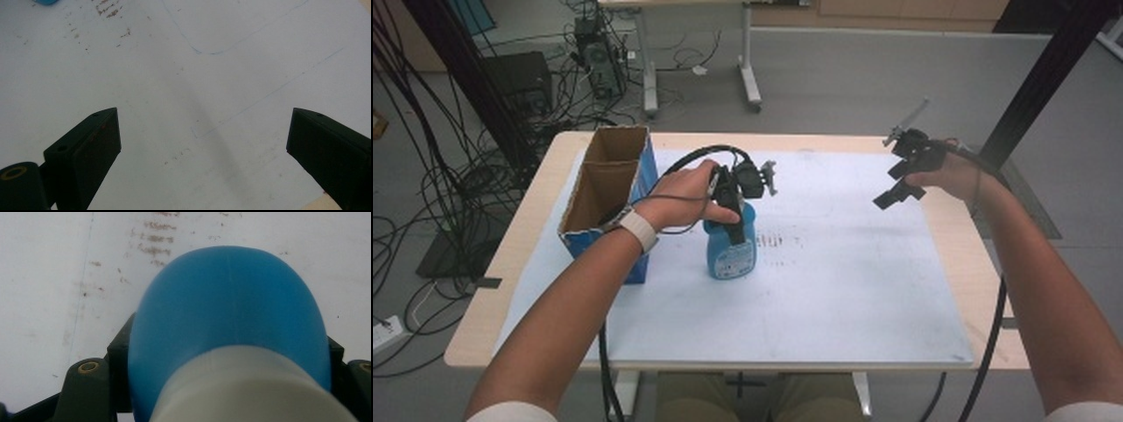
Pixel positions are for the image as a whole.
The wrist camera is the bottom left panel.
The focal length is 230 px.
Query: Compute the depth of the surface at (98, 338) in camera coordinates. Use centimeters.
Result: about 22.9 centimeters
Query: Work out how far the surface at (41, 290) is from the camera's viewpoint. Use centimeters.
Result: about 22.2 centimeters
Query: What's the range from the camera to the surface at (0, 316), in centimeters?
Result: about 23.1 centimeters
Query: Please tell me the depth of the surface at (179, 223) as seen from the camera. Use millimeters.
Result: about 201 millimeters
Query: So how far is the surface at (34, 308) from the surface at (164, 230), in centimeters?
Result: about 15.0 centimeters
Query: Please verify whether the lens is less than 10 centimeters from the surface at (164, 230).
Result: nope
